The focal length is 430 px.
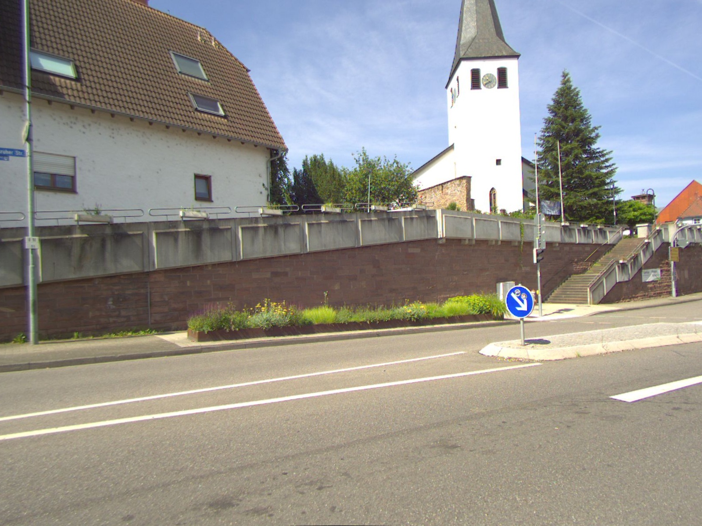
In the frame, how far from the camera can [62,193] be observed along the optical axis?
44.8ft

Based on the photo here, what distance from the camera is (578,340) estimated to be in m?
8.65

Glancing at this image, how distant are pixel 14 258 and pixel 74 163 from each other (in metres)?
5.83

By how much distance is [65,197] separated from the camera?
1371 cm

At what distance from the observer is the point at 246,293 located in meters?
13.3

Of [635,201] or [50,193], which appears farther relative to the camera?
[635,201]

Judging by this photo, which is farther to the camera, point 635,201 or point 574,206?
point 635,201

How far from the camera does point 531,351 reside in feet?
25.9

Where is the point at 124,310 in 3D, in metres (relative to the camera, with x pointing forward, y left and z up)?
(10.89, 5.77, -1.16)

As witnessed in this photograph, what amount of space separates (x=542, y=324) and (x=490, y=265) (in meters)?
9.04

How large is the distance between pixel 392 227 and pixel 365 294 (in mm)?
2962

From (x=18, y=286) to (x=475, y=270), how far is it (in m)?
18.8

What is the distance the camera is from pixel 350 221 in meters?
16.2

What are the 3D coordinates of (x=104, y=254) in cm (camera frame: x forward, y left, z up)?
(1047, 604, 19)

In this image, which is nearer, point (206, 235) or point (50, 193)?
point (206, 235)

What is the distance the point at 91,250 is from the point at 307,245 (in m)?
6.55

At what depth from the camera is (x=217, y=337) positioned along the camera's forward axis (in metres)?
10.1

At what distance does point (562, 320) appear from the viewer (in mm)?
15935

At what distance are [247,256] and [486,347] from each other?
7.75m

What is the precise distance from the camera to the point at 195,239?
473 inches

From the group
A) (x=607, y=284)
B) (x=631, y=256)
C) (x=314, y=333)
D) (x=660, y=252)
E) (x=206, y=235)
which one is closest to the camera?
(x=314, y=333)

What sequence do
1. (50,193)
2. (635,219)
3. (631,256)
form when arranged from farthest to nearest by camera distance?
(635,219), (631,256), (50,193)

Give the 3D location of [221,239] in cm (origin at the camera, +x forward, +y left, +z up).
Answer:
(1258, 379, 66)
